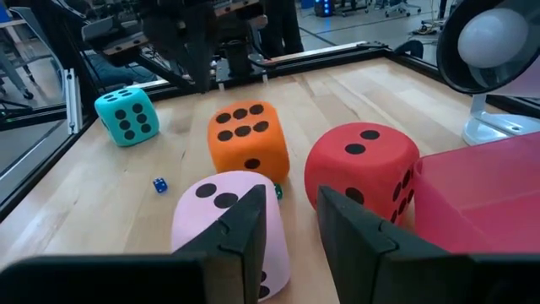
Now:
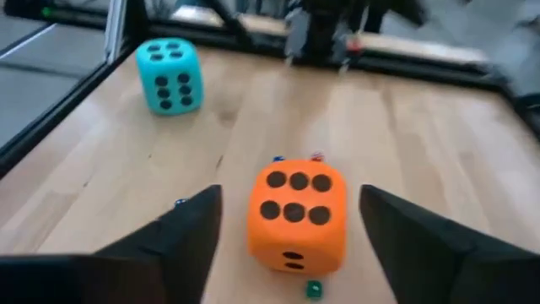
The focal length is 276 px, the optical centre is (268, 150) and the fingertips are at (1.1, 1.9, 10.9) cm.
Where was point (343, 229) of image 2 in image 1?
[281, 133]
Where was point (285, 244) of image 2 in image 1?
[241, 149]
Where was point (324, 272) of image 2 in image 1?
[281, 175]
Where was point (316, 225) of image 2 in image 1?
[260, 132]
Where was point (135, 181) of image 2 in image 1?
[117, 187]
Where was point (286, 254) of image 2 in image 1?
[247, 161]
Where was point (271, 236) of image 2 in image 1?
[230, 149]
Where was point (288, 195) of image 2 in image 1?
[236, 123]
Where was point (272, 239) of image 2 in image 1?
[230, 149]
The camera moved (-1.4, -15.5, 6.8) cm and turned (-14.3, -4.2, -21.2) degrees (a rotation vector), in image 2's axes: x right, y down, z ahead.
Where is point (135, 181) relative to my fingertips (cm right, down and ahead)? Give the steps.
In image 1: (117, 187)
Lens distortion: small
With the camera's turn undone = (117, 187) rotated by (14.3, 4.2, 21.2) degrees = (149, 66)
Shift in y = 66 - 181 = -115 px
Pixels from centre = 66 - 150 = -84 px
Depth = (focal length * move down - pixels from centre * move ahead) / shift = (276 * (-15.5) - (-84) * 6.8) / (-115) = (-4278 - (-571.2)) / (-115) = -3706.8 / (-115) = 32.2 cm
Right of the camera = (x - centre x) * depth / focal length = (135 - 268) * 32.2 / 276 = -15.5 cm
Down from the camera = (y - centre y) * depth / focal length = (181 - 150) * 32.2 / 276 = 3.6 cm
Offset = (right, down, depth) - fingertips = (-15.5, 3.6, 32.2) - (1.1, 1.9, 10.9) = (-16.6, 1.7, 21.3) cm
Between the fingers? no
